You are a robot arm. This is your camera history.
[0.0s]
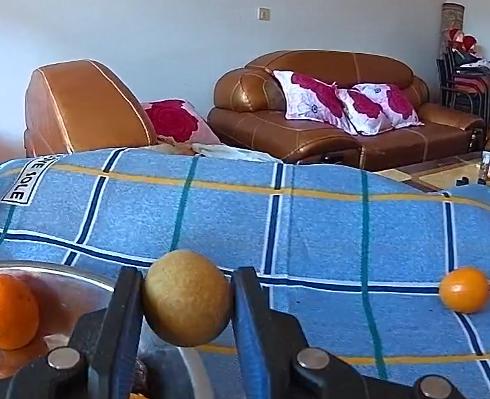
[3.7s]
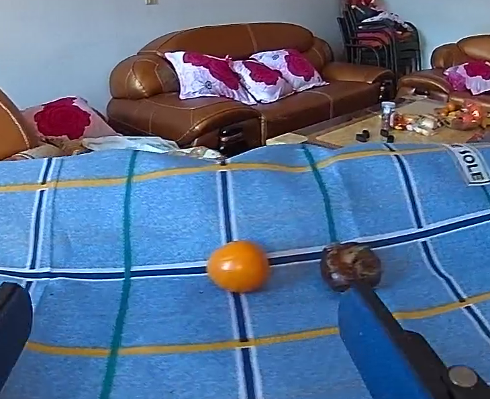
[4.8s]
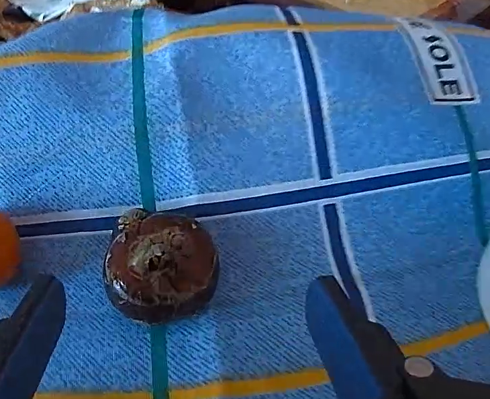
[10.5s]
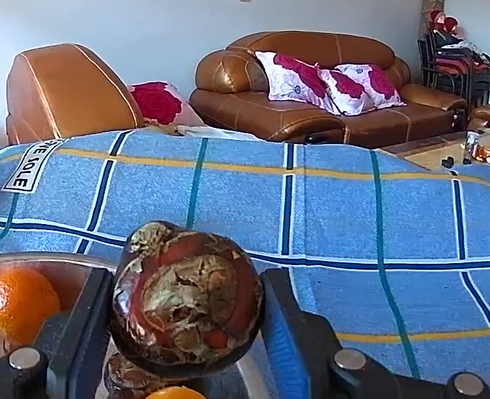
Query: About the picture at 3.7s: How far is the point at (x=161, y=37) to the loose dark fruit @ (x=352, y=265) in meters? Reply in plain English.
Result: Estimated: 2.70 m.
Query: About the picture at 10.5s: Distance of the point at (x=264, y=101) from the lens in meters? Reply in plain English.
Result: 2.25 m, roughly.
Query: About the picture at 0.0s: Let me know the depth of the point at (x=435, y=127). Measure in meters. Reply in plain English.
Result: 2.86 m from the camera.
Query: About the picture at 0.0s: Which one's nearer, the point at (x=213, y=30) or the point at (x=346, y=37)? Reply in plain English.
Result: The point at (x=213, y=30) is closer.
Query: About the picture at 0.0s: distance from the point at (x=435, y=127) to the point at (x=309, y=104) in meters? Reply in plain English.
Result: Roughly 1.20 m in a straight line.
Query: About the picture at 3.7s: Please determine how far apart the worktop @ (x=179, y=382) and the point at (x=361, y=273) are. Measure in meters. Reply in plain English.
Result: That's roughly 0.14 m.
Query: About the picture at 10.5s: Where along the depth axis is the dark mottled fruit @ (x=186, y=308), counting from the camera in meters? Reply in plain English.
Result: Estimated at 0.10 m.
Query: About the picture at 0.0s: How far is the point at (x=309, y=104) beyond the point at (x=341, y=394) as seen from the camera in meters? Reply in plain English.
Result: Something like 2.26 m.
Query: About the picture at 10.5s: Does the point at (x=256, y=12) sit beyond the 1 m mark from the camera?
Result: yes
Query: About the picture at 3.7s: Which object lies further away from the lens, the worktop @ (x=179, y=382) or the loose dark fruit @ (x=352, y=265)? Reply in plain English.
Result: the loose dark fruit
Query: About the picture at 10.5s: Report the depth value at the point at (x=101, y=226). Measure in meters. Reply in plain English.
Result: Depth: 0.32 m.
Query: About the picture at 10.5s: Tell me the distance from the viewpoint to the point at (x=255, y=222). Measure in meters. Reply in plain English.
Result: I'd estimate 0.33 m.
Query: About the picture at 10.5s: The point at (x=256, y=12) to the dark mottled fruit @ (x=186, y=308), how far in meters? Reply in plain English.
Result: About 2.96 m, straight-line.
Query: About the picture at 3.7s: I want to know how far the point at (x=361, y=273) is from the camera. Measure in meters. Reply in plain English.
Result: It's 0.26 m away.
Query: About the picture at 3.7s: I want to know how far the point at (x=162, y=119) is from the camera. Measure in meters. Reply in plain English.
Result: Looks like 2.12 m.
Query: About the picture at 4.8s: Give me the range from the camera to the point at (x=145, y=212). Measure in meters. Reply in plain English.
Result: Estimated at 0.16 m.
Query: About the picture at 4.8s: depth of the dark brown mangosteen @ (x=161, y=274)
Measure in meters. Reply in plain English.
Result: The camera is 0.13 m from the dark brown mangosteen @ (x=161, y=274).
